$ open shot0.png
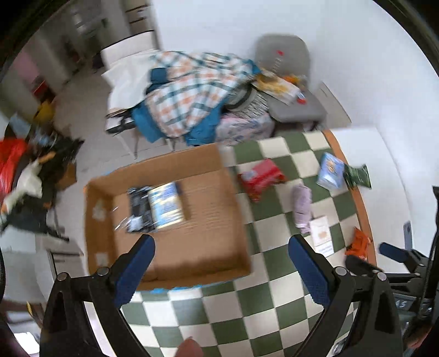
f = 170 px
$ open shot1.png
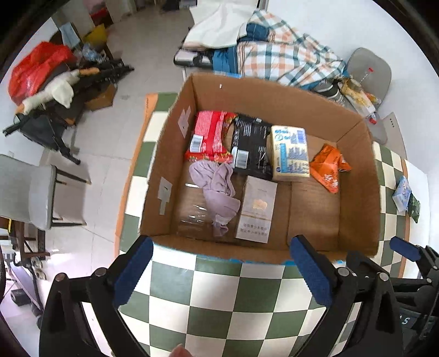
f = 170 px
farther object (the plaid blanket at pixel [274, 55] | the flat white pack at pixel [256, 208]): The plaid blanket
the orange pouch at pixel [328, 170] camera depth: 9.8 inches
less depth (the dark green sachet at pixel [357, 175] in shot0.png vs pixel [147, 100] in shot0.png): The dark green sachet at pixel [357, 175] in shot0.png
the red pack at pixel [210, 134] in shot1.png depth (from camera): 10.4 inches
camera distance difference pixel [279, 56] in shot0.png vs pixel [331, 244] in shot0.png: 17.2 inches
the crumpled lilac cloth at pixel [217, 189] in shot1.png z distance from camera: 9.2 inches
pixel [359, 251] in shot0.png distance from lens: 12.0 inches
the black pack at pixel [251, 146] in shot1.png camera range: 10.9 inches
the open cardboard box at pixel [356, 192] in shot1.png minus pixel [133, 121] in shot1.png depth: -34.5 inches
